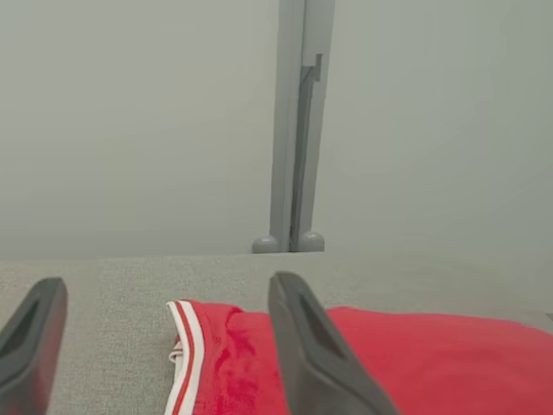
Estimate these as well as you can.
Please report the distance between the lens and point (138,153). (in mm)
about 685 millimetres
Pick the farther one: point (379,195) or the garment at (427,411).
point (379,195)
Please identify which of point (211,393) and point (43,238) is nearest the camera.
point (211,393)
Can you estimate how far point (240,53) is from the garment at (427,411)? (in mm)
about 522 millimetres
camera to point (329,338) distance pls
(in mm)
about 90 millimetres
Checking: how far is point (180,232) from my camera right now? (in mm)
about 751 millimetres
